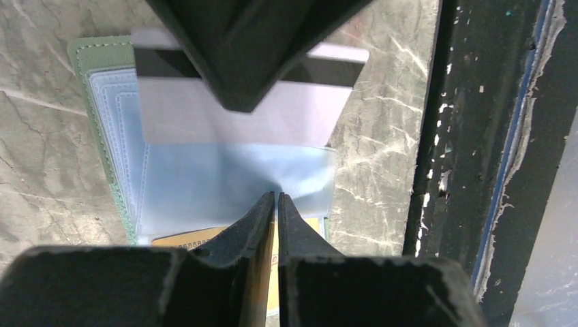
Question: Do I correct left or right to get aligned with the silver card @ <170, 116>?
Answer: My answer: left.

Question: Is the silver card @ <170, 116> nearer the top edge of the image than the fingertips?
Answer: Yes.

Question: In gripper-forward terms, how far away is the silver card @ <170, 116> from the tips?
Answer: The silver card @ <170, 116> is 1.0 cm ahead.

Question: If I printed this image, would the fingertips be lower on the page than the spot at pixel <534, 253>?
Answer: No.

